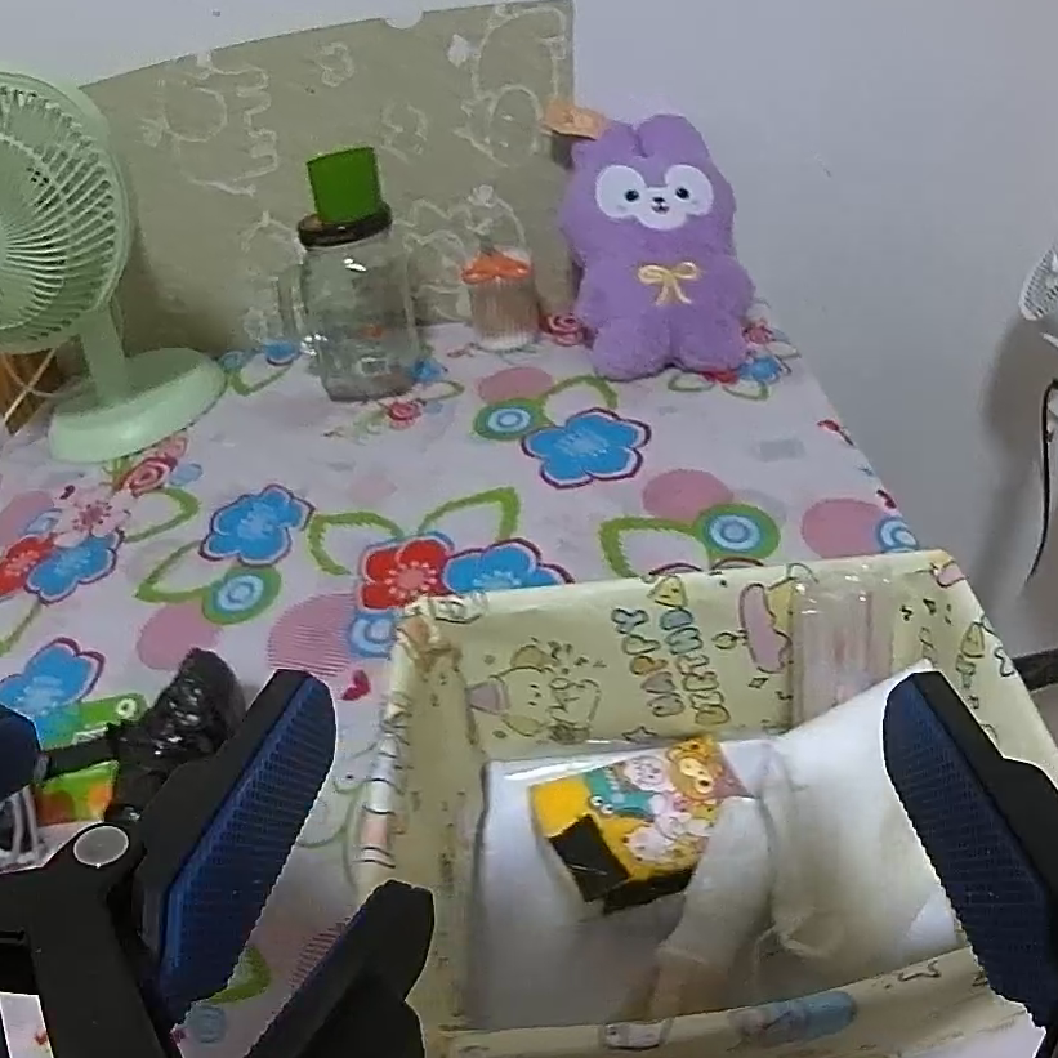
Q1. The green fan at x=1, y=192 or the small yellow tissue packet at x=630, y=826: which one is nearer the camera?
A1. small yellow tissue packet

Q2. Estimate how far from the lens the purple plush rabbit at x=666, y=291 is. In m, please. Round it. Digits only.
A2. 0.57

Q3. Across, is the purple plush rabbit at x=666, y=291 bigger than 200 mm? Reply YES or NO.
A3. NO

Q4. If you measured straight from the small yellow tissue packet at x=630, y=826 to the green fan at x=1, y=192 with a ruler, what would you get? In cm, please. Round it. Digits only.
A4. 52

